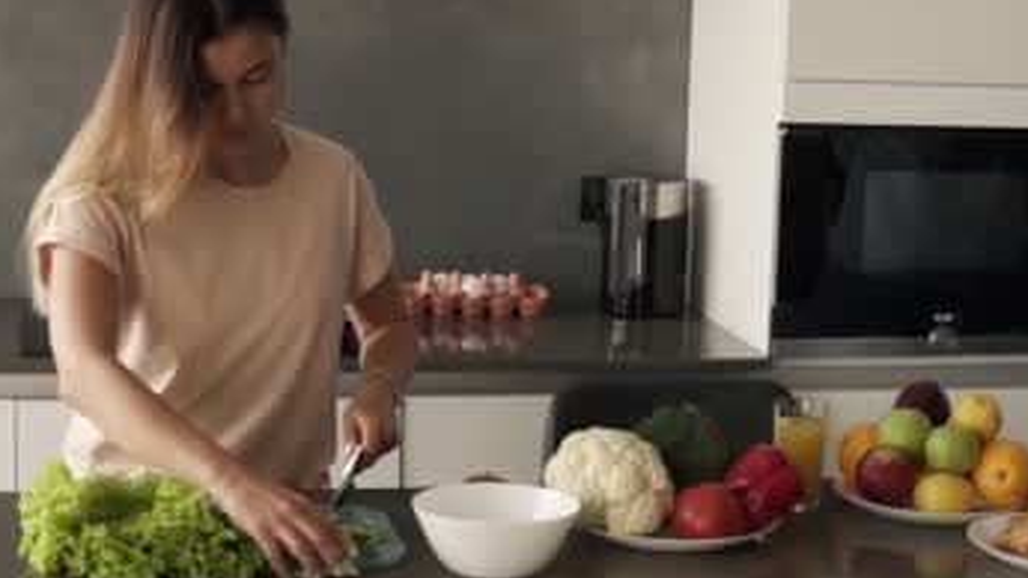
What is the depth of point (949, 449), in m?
2.738
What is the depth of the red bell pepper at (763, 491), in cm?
258.6
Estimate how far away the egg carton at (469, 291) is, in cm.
439.5
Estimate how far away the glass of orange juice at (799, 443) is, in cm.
275.0
